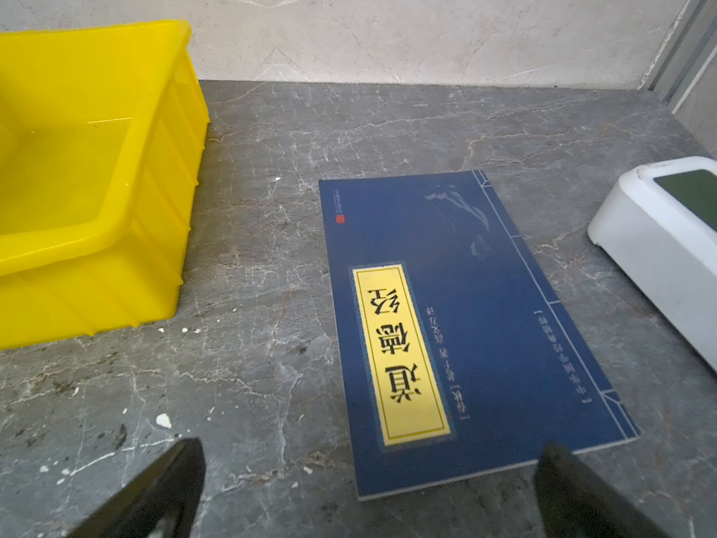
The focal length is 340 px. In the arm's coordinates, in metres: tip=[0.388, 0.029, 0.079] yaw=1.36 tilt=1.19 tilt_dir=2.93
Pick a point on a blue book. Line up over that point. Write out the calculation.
Blue book: at (474, 378)
Spot straight below the gripper: (367, 491)
Offset right in the image ≈ 0.053 m
Offset up in the image ≈ 0.045 m
Image right, in the arm's axes = (cos(yaw), sin(yaw)) = (cos(1.36), sin(1.36)) = (0.209, 0.978)
Image up, in the arm's axes = (-sin(yaw), cos(yaw)) = (-0.978, 0.209)
Move = offset right × image right + offset up × image up = 0.053 × (0.209, 0.978) + 0.045 × (-0.978, 0.209) = (-0.033, 0.061) m
Target = tip + move = (0.388, 0.029) + (-0.033, 0.061) = (0.355, 0.090) m
Distance to move = √((-0.033)² + 0.061²) = 0.069 m
Lined up before moving (within 0.02 m)? 0.069 ≥ 0.02, so no
